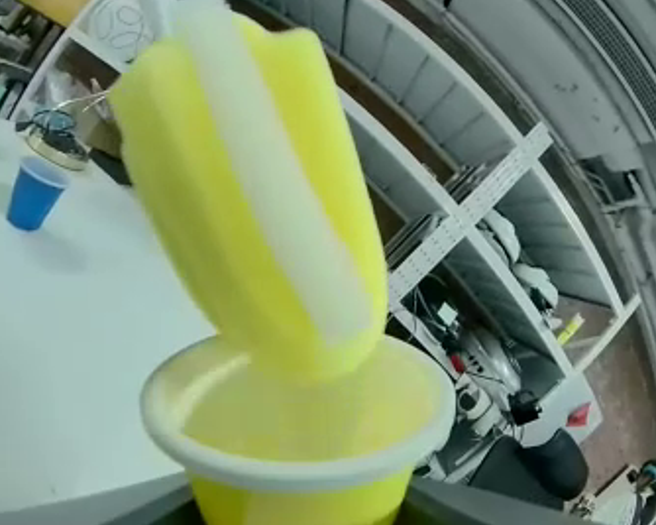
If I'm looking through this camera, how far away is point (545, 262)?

Around 1.66m.

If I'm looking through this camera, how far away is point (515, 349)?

Around 1.73m.

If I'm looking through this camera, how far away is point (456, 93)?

Around 1.26m.

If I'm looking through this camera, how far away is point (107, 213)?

Around 0.52m.

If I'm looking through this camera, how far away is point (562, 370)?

Around 1.23m.

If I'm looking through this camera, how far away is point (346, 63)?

Around 1.71m.

